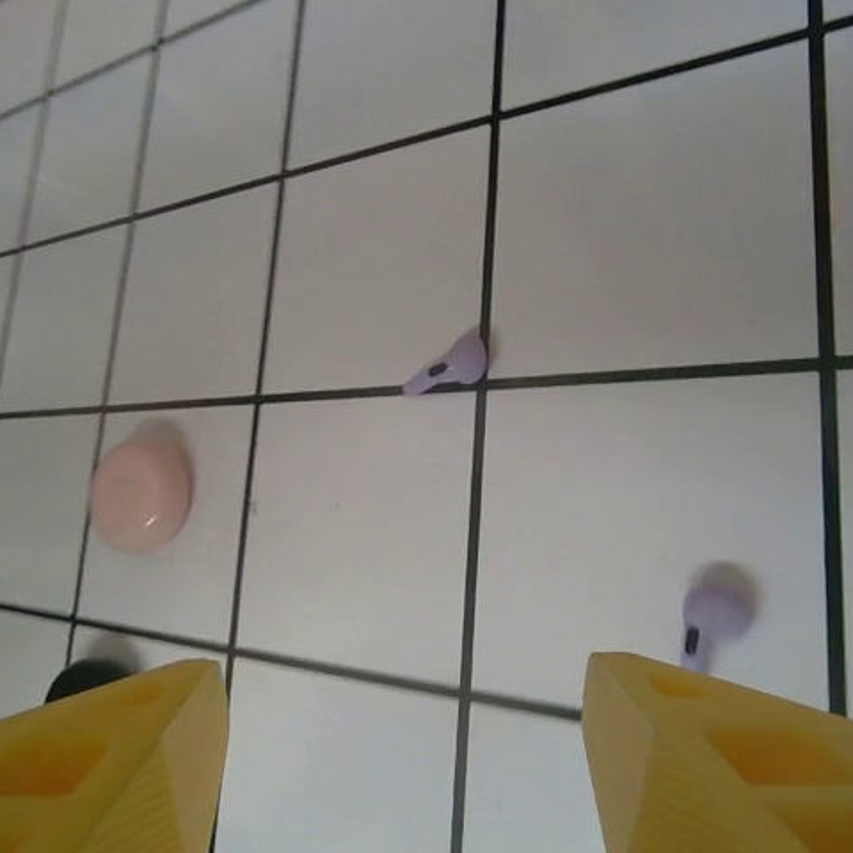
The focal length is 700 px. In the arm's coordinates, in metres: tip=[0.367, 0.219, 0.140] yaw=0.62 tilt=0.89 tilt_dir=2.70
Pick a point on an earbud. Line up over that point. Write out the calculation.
Earbud: pixel (715, 612)
Going straight down, the gripper lands at: (636, 660)
Gap right in the image: about 0.025 m
Gap up in the image: about 0.012 m
Image right, in the arm's axes = (cos(yaw), sin(yaw)) = (cos(0.62), sin(0.62)) = (0.814, 0.581)
Image up, in the arm's axes = (-sin(yaw), cos(yaw)) = (-0.581, 0.814)
Move = gap right * image right + gap up * image up = 0.025 * (0.814, 0.581) + 0.012 * (-0.581, 0.814) = (0.013, 0.024) m
New position = tip + move = (0.367, 0.219) + (0.013, 0.024) = (0.380, 0.243) m
Distance to move = sqrt(0.013^2 + 0.024^2) = 0.027 m
Lined up already (within 0.02 m)? 0.027 >= 0.02, so no
